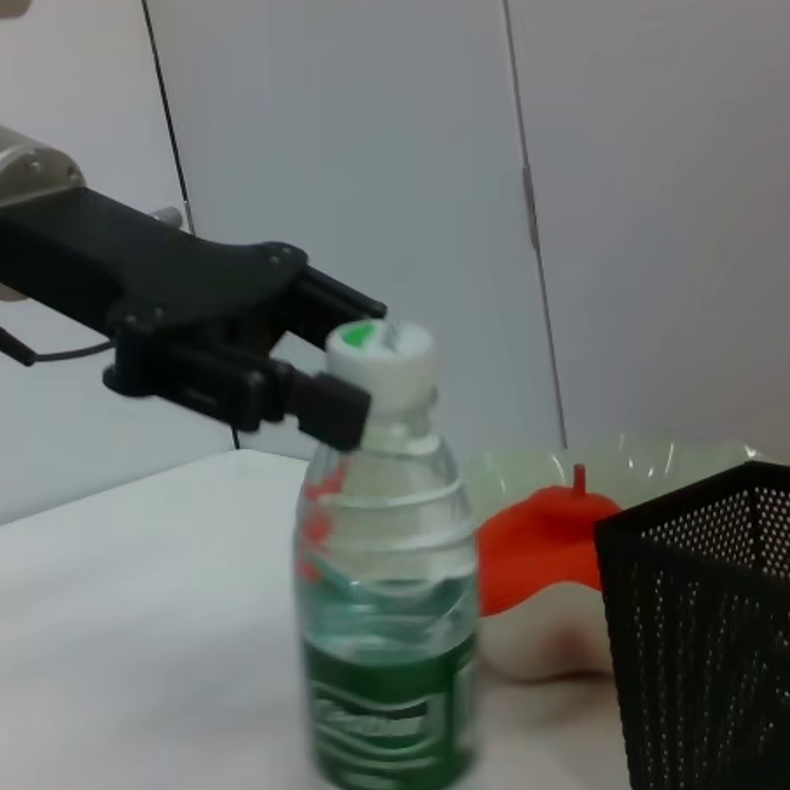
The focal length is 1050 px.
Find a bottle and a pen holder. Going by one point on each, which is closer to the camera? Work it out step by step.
Bottle: pixel (387, 560), depth ≈ 32.0 cm
Pen holder: pixel (733, 577), depth ≈ 27.8 cm
Comparison: 27.8 < 32.0
Closer to the camera: pen holder
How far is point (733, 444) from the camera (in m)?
0.541
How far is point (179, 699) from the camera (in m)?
0.505
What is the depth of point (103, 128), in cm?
89.5
